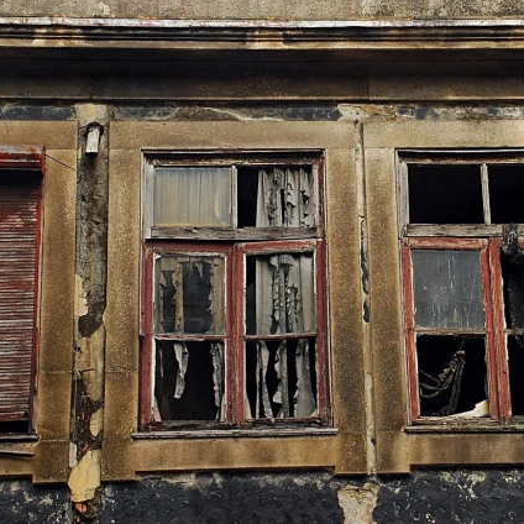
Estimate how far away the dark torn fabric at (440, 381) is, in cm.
614.1
